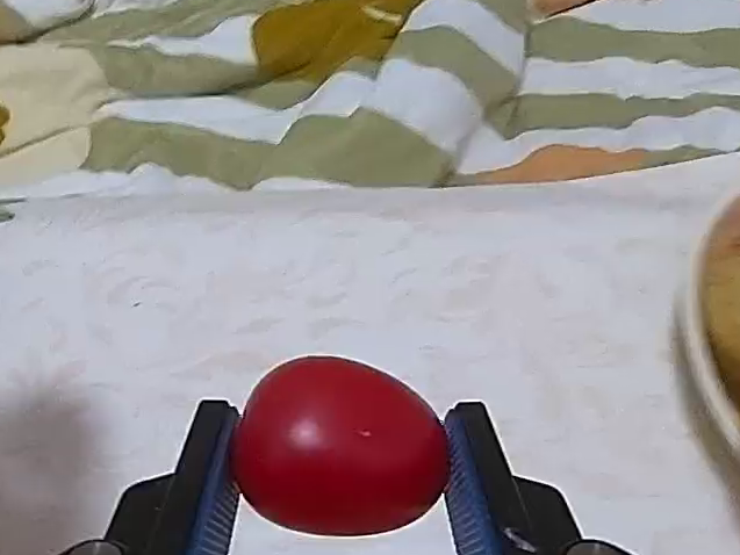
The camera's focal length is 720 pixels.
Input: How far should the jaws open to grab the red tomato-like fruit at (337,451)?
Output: 0.034 m
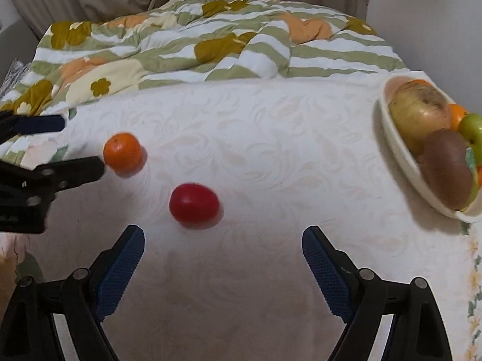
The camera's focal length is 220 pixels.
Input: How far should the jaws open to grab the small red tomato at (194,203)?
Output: 0.035 m
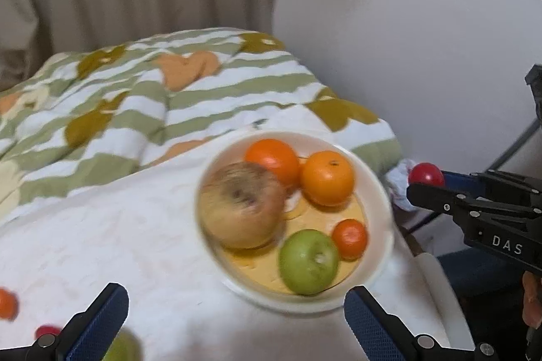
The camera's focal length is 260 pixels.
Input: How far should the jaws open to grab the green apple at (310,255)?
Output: 0.048 m
